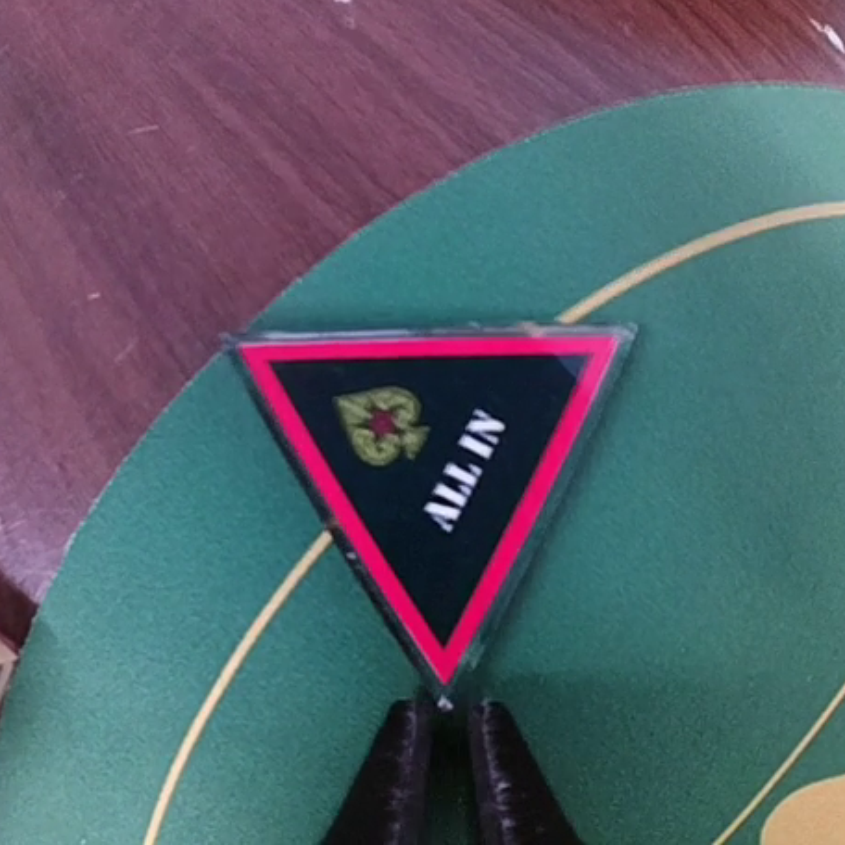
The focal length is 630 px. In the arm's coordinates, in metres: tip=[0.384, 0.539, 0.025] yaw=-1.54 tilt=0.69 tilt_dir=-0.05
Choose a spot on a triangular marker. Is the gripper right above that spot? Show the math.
Triangular marker: pixel (430, 441)
Spot straight below the gripper: (446, 728)
Offset right in the picture ≈ -0.003 m
Offset up in the picture ≈ 0.047 m
Picture right, in the arm's axes = (cos(yaw), sin(yaw)) = (cos(-1.54), sin(-1.54)) = (0.031, -1.000)
Picture up, in the arm's axes = (-sin(yaw), cos(yaw)) = (1.000, 0.031)
Move = offset right × picture right + offset up × picture up = -0.003 × (0.031, -1.000) + 0.047 × (1.000, 0.031) = (0.047, 0.004) m
New position = tip + move = (0.384, 0.539) + (0.047, 0.004) = (0.431, 0.543) m
Distance to move = √(0.047² + 0.004²) = 0.047 m
Lined up (within 0.02 m)? 0.047 ≥ 0.02, so no
